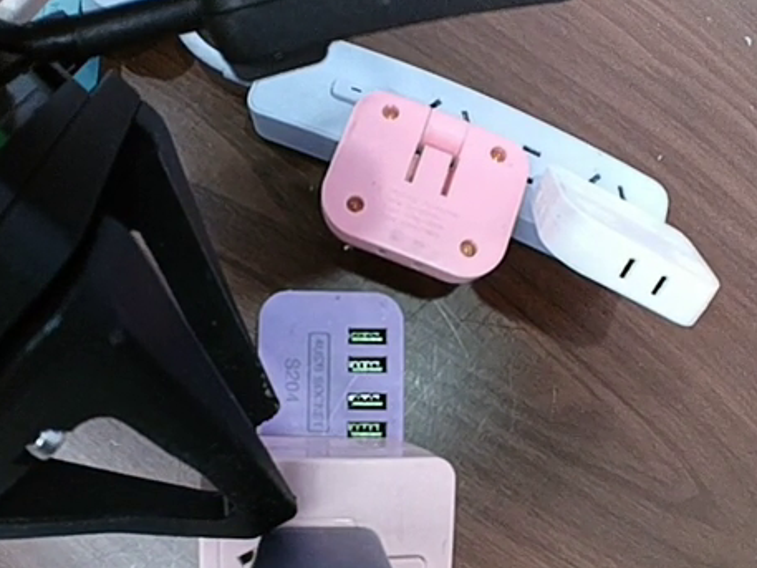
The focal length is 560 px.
Edge to edge, how wide is the pink adapter?
[1] 6.4 cm
[2] 9.2 cm
1

How far apart, point to point, are the purple power strip at (330,346) and the white plug at (618,247)?
[1] 24.8 cm
[2] 6.0 cm
[3] 9.7 cm
[4] 15.5 cm
3

